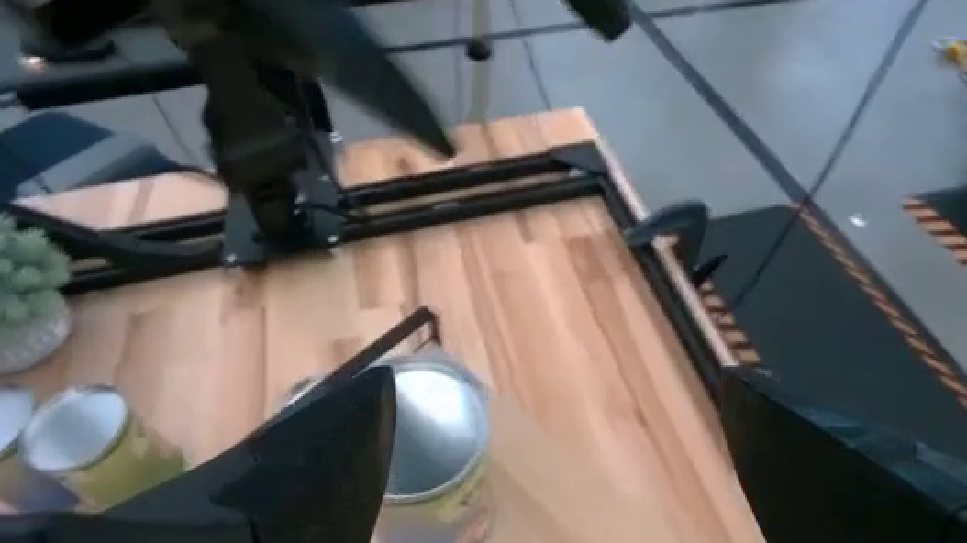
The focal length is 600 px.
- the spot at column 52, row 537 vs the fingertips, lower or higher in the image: lower
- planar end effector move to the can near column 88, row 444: 303 mm left; 190 mm down
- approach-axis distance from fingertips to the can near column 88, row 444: 246 mm
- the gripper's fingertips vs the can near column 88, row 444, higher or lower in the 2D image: higher
